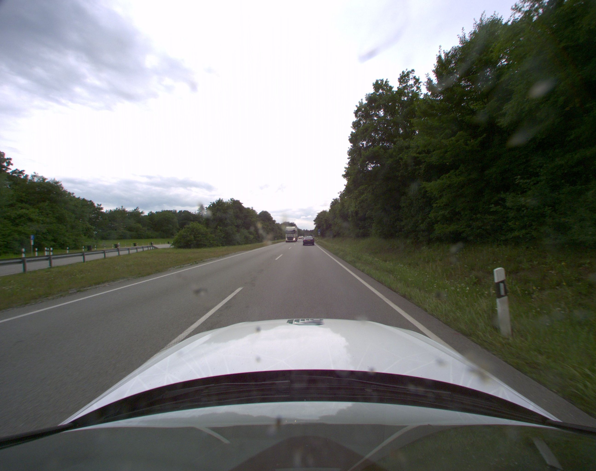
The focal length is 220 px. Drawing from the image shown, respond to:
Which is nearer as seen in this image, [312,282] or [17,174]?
[312,282]

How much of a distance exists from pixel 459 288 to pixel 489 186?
21.5 feet

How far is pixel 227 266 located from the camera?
11.6 meters

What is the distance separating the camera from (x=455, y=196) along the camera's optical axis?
1098 cm

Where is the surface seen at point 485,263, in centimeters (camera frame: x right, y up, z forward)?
(637, -99, 775)

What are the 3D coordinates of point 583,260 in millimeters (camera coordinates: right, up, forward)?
(6954, -655, 5524)

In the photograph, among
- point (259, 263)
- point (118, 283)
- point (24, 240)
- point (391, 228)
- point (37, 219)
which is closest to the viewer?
point (118, 283)

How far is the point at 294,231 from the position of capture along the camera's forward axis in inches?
2354

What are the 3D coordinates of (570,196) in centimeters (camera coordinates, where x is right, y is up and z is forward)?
(732, 103, 609)

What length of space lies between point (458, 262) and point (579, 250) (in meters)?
3.13

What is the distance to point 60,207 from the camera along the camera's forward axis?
133ft

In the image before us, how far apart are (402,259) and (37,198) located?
186ft

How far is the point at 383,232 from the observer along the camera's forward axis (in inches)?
792

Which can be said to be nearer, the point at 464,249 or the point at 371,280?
the point at 371,280

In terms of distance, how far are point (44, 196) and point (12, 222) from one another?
39.2 feet

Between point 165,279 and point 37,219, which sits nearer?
point 165,279

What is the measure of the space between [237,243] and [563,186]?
55.6 meters

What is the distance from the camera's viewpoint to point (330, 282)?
23.4ft

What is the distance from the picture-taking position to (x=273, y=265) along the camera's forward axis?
38.8ft

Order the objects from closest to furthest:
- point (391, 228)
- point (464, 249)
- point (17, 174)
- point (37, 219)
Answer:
point (464, 249)
point (391, 228)
point (37, 219)
point (17, 174)

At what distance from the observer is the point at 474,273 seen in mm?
7392

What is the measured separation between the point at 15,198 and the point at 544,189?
59743 mm

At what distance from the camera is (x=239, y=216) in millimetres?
66885
